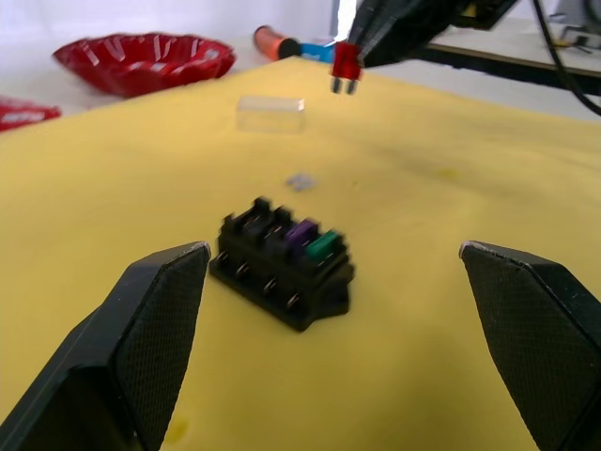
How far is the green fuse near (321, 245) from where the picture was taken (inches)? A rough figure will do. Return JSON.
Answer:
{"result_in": 7}
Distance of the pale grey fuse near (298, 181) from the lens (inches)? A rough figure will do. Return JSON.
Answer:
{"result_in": 11}
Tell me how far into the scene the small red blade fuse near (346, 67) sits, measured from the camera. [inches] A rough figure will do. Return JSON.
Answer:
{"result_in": 6}
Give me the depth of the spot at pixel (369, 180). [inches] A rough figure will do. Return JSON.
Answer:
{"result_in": 12}
